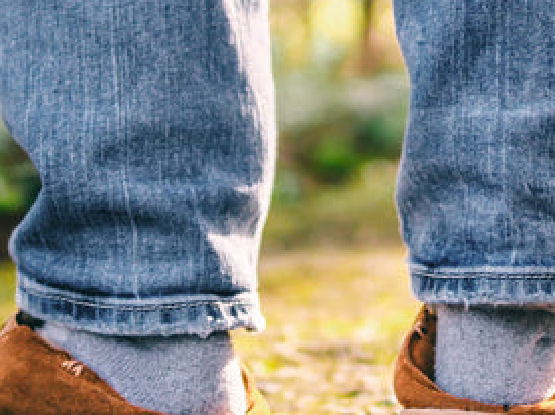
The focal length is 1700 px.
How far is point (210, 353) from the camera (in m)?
0.989
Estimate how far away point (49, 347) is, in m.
1.006
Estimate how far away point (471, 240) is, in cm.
95.0
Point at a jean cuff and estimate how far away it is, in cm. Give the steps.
Location: (140, 313)
Endpoints: (17, 303), (265, 321)
Apparent size = √((265 - 17)² + (321 - 303)²) = 249 px
Actual size ≈ 14.3 cm
Distance = focal length × actual size / apparent size = 1700 × 14.3 / 249 = 97.6 cm
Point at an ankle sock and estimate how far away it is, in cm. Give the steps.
Location: (160, 369)
Endpoints: (35, 329), (245, 391)
Apparent size = √((245 - 35)² + (391 - 329)²) = 219 px
Actual size ≈ 12.7 cm
Distance = focal length × actual size / apparent size = 1700 × 12.7 / 219 = 98.6 cm
